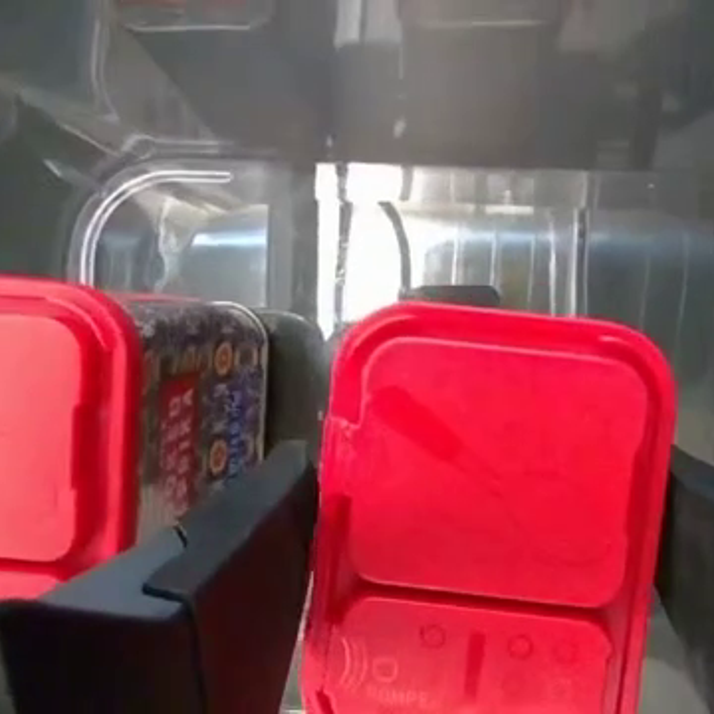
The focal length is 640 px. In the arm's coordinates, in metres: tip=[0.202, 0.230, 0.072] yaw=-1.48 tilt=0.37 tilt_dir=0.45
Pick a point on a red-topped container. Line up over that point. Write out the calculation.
Red-topped container: pixel (492, 504)
Spot straight below the gripper: (473, 475)
Offset right in the picture: about 0.004 m
Offset up in the picture: about 0.001 m
Picture right, in the arm's axes = (cos(yaw), sin(yaw)) = (cos(-1.48), sin(-1.48)) = (0.091, -0.996)
Picture up, in the arm's axes = (-sin(yaw), cos(yaw)) = (0.996, 0.091)
Move = offset right * picture right + offset up * picture up = 0.004 * (0.091, -0.996) + 0.001 * (0.996, 0.091) = (0.001, -0.004) m
New position = tip + move = (0.202, 0.230) + (0.001, -0.004) = (0.203, 0.226) m
Distance to move = sqrt(0.001^2 + (-0.004)^2) = 0.004 m
Lined up before the move (within 0.02 m)? 0.004 < 0.02, so yes
